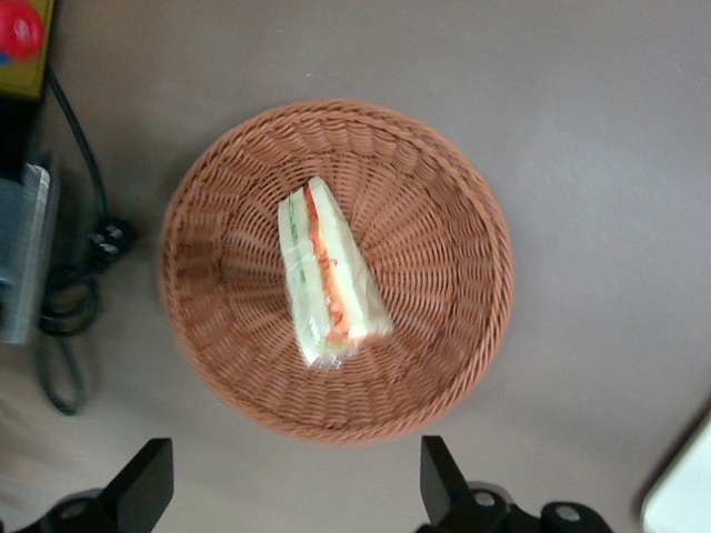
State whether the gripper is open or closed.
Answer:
The gripper is open, with its two black fingers well apart.
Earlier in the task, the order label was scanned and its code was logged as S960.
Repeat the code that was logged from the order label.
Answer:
The order label's code was logged as S960.
distance from the sandwich at pixel (x=329, y=273) to pixel (x=138, y=72)? Answer in a sentence.
Answer:
Between the sandwich at pixel (x=329, y=273) and pixel (x=138, y=72), the distance is 0.255 m.
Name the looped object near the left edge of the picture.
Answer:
A black cable
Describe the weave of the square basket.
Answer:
The basket is round rather than square, and it has a brown wicker weave.
